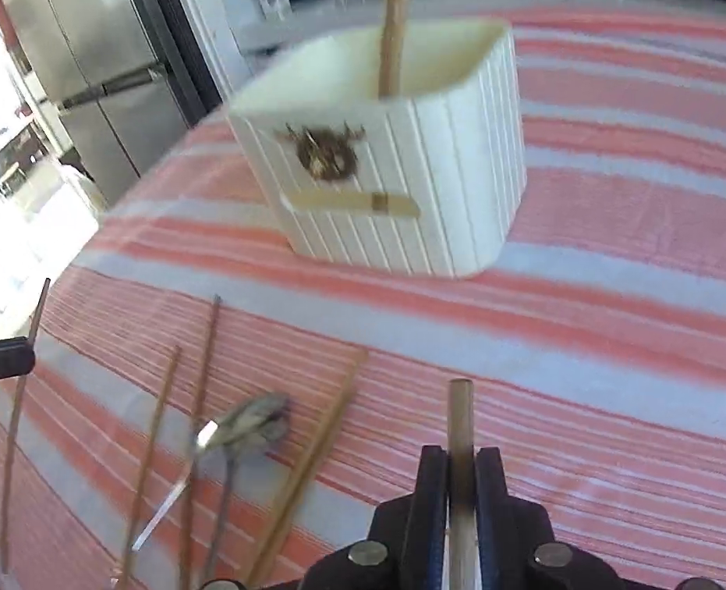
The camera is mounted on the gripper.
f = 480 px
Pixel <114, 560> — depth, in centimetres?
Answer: 24.1 cm
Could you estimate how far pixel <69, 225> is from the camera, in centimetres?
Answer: 320.5 cm
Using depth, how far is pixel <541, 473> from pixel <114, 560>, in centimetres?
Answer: 26.3 cm
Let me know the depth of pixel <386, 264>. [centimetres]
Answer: 31.5 cm
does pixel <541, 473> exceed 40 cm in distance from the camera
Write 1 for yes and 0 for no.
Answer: 0
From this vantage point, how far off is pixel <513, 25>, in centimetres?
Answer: 53.2 cm
